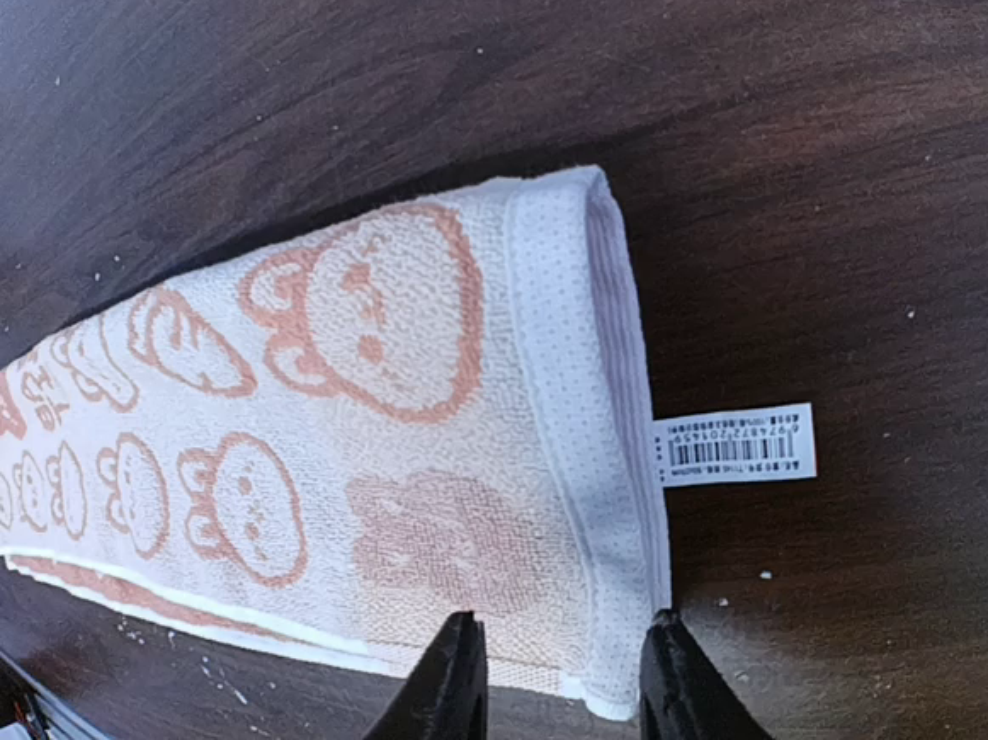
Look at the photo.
The in-plane displacement between the gripper axis and the towel seen at x=352, y=432 amounts to 0.05 m left and 0.01 m up.
The towel seen at x=352, y=432 sits 0.13 m from the camera.
